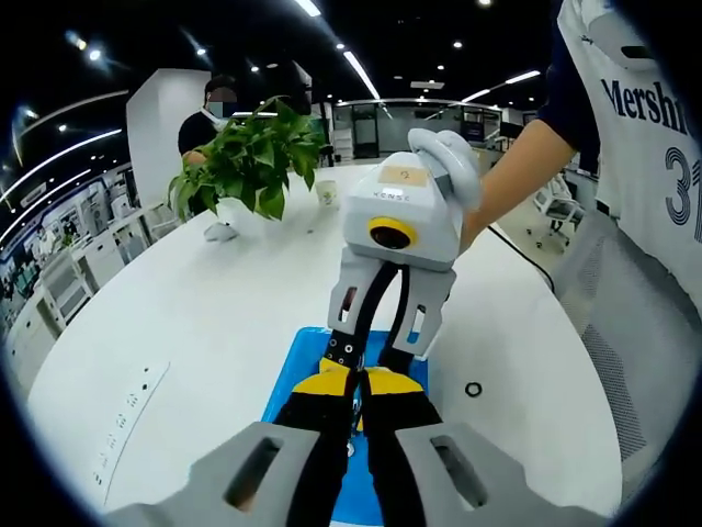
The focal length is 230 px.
lens-to-point at [237, 426] distance - 167 mm
depth to the point at [534, 320] - 247 mm
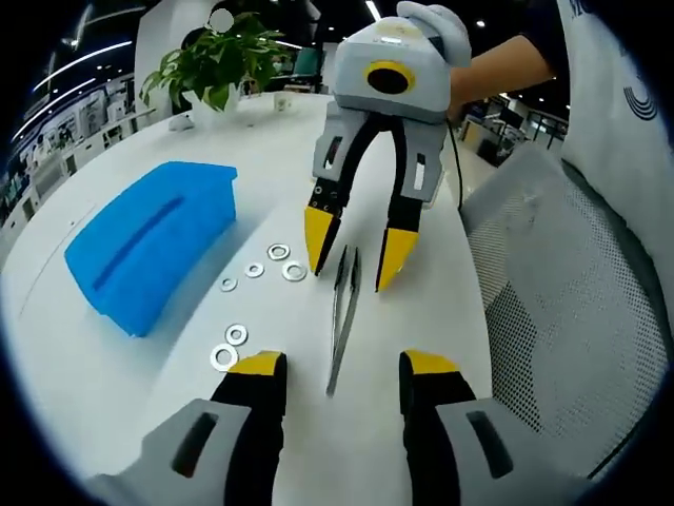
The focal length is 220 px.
lens-to-point at [393, 343] distance - 140 mm
depth to the point at [294, 385] - 112 mm
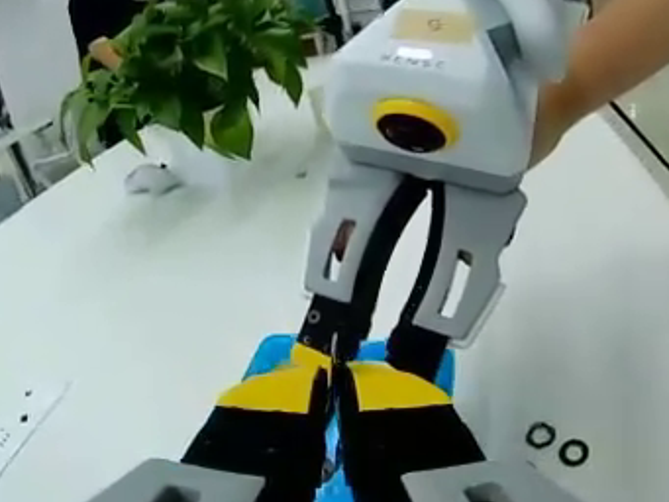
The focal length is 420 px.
lens-to-point at [403, 399] distance - 95 mm
depth to the point at [312, 167] - 622 mm
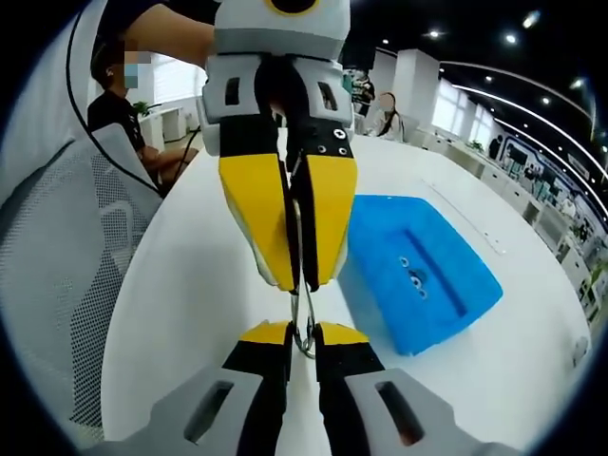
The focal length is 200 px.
lens-to-point at [283, 237] distance - 63 mm
depth to the point at [399, 97] - 3166 mm
